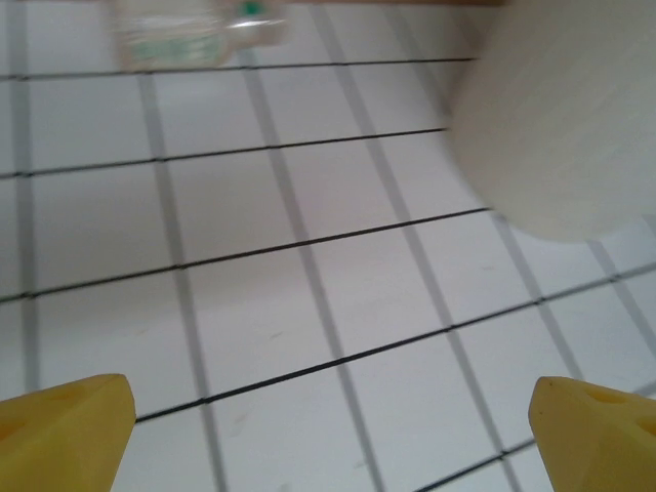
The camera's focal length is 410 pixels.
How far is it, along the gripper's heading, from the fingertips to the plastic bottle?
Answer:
around 333mm
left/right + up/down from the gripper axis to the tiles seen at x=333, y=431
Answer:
3mm to the right, 168mm down
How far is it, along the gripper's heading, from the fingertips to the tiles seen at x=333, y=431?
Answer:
around 128mm
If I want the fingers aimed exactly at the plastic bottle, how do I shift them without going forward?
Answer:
123mm to the left, 86mm up
